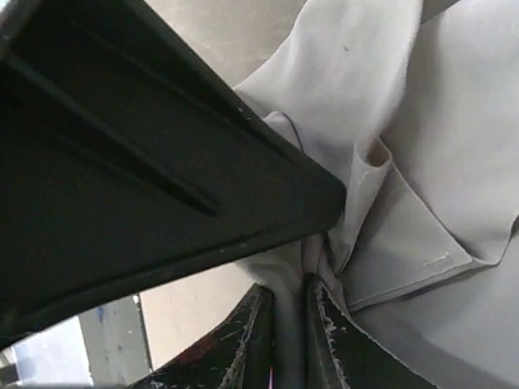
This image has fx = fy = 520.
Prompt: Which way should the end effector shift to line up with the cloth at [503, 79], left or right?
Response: right

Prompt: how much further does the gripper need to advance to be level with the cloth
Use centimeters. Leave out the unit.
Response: 0.6

